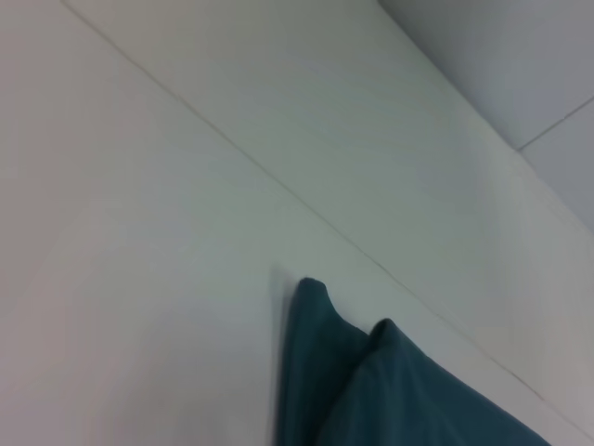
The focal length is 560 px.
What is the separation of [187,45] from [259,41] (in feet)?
0.324

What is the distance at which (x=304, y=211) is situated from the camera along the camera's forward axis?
0.340m

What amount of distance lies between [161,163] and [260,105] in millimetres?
125

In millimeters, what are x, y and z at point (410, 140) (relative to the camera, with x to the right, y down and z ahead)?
(120, -87, 569)

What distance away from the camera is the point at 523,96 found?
88.9 cm

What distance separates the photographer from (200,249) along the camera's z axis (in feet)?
0.837

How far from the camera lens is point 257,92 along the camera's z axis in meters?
0.384

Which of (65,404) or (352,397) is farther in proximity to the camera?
(352,397)

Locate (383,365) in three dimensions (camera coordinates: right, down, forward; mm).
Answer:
(42, 64, 260)

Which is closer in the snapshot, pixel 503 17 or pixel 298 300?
pixel 298 300

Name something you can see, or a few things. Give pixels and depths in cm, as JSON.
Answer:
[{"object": "blue shirt", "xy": [371, 390], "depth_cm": 25.8}]

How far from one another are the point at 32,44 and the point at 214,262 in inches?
4.92

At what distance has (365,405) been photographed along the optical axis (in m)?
0.252

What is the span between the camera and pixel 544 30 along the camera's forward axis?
0.823m

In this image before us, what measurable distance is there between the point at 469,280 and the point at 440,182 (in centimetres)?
12.7

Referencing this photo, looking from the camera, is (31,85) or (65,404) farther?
(31,85)

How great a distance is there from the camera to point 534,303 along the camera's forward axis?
0.554m

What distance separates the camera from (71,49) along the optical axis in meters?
0.269
